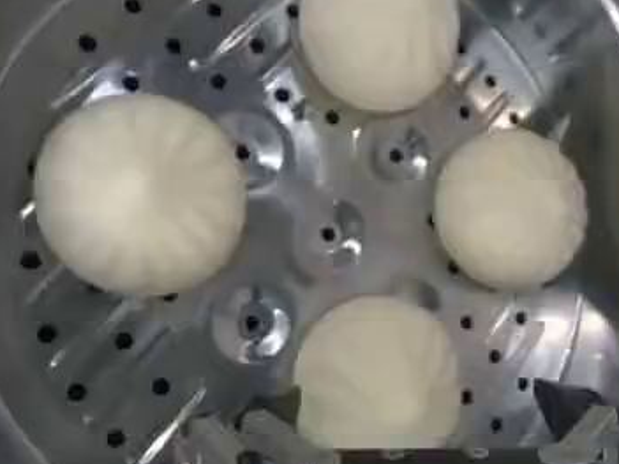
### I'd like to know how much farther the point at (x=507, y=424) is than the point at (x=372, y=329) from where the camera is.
The point at (x=507, y=424) is more remote from the camera than the point at (x=372, y=329) by 1.8 in.

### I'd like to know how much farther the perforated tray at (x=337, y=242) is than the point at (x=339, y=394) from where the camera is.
The perforated tray at (x=337, y=242) is more remote from the camera than the point at (x=339, y=394) by 1.8 in.

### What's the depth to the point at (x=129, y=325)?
The depth of the point at (x=129, y=325) is 9.3 in.

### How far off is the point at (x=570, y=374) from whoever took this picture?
The point at (x=570, y=374) sits 10.8 in from the camera.

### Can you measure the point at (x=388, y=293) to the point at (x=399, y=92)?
The straight-line distance between the point at (x=388, y=293) and the point at (x=399, y=92) is 3.5 in.

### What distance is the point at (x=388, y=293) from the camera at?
Looking through the camera, the point at (x=388, y=293) is about 10.3 in away.

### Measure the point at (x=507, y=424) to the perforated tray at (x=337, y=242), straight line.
Going straight from the point at (x=507, y=424) to the perforated tray at (x=337, y=242) covers 4.9 in.

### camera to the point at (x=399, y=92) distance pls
From where the picture was taken, the point at (x=399, y=92) is about 9.8 in away.

